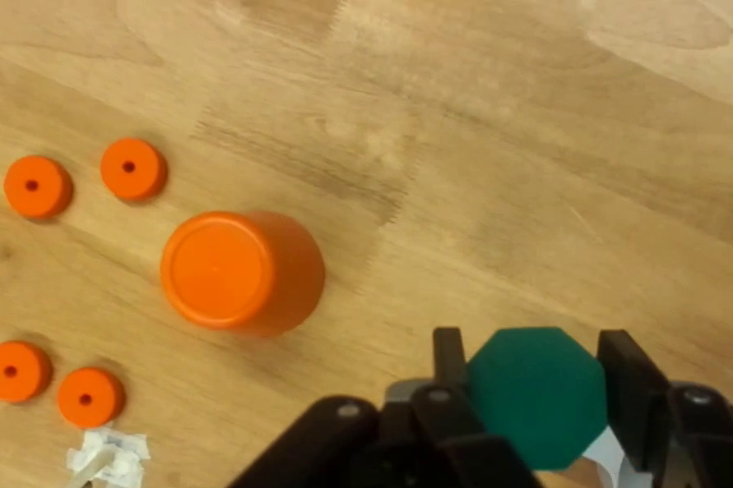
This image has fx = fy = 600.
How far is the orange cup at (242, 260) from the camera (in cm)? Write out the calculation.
Actual size: about 5.8 cm
Edge pixels: (242, 214), (242, 333)
Size in pixels = 333 - 214 = 119 px
Distance from the camera = focal length * actual size / size in pixels = 600 * 5.8 / 119 = 29.2 cm
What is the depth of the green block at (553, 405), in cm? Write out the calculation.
Actual size: about 3.9 cm
Edge pixels: (485, 344), (593, 441)
Size in pixels = sqrt((593 - 485)^2 + (441 - 344)^2) = 145 px
Distance from the camera = focal length * actual size / size in pixels = 600 * 3.9 / 145 = 16.1 cm
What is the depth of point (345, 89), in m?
0.368
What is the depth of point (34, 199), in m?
0.360
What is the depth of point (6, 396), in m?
0.363
